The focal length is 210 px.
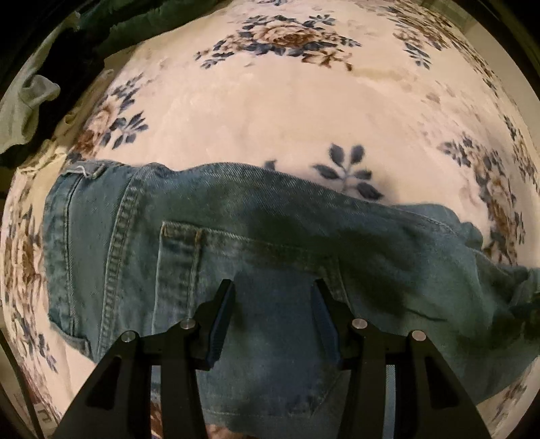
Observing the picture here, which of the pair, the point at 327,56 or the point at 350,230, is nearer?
the point at 350,230

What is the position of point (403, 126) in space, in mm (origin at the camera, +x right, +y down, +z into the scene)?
(137, -107, 165)

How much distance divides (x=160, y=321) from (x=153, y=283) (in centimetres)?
2.7

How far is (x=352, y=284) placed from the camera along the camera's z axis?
0.419 ft

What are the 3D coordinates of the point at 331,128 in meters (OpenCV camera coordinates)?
(0.053, -0.090, 0.165)

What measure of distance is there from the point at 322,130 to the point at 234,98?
0.094m

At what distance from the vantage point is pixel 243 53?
7.70 inches

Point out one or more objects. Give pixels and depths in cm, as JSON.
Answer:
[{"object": "floral blanket", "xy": [270, 111], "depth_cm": 17.1}, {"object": "jeans", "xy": [236, 243], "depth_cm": 12.9}]

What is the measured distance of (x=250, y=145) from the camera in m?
0.164

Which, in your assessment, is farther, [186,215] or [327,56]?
[327,56]

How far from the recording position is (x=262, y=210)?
126mm

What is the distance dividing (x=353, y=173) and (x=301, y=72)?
0.453 ft

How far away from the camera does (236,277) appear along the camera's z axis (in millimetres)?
123

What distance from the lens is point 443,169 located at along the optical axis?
153 mm

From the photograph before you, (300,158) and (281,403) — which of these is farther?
(300,158)

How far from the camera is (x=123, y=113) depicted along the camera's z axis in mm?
185

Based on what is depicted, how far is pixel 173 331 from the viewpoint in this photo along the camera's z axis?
0.070 meters

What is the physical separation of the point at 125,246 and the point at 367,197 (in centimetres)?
18.8
